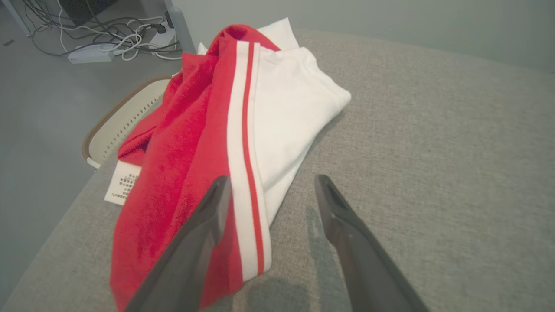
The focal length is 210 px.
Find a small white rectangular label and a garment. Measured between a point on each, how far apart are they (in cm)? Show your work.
Small white rectangular label: at (126, 172), depth ≈ 15.3 cm
Garment: at (251, 102), depth ≈ 14.6 cm
Offset in the image plane ≈ 10.5 cm
Depth offset = 15.3 − 14.6 = 0.7 cm
Straight-line distance = √(offset in the image plane² + depth offset²) = √(10.5² + 0.7²) = 10.5 cm
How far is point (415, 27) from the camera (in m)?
0.455
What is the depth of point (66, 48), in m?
1.001
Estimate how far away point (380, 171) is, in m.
0.149
